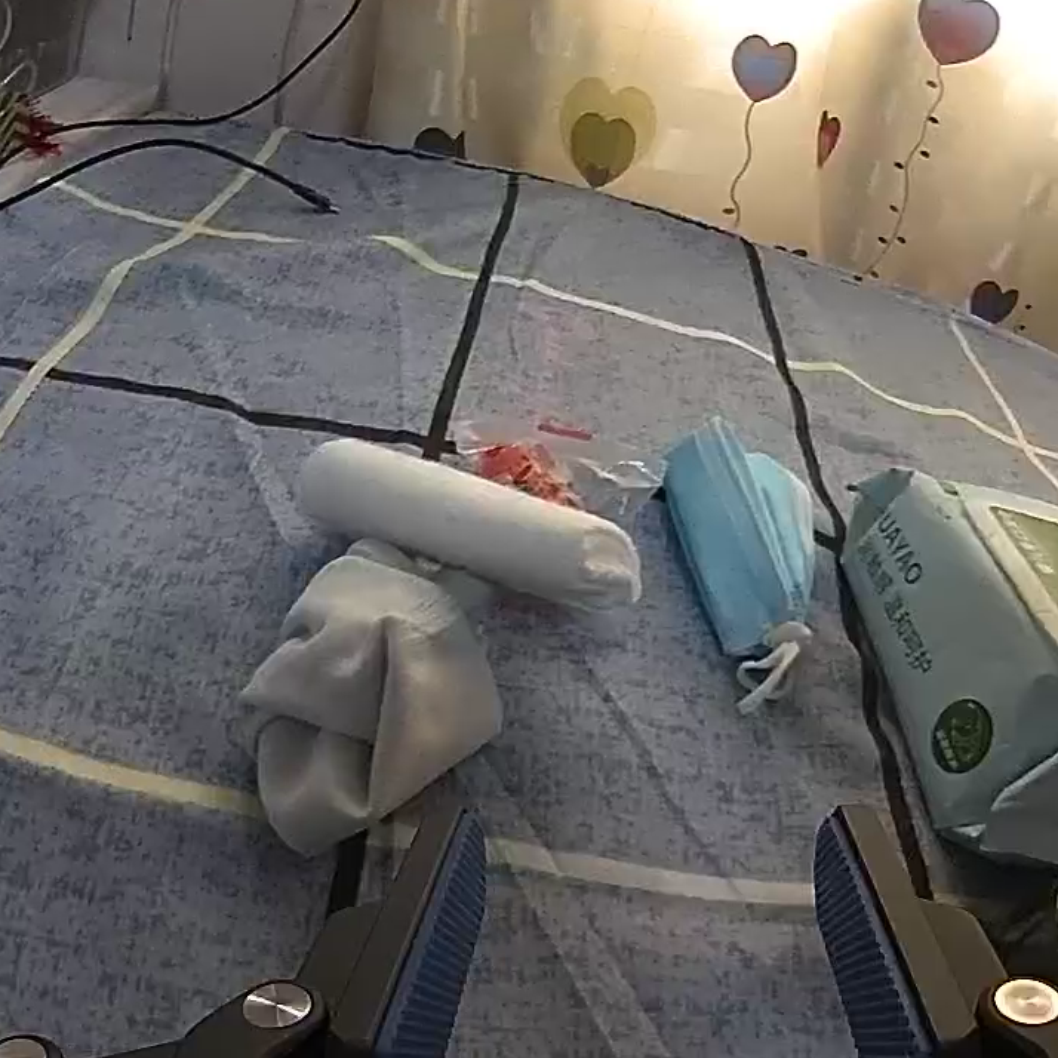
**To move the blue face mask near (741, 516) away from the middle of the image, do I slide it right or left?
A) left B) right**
B

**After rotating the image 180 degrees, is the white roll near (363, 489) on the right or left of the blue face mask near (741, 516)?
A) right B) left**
A

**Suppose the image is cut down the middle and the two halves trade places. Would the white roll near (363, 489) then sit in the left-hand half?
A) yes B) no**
B

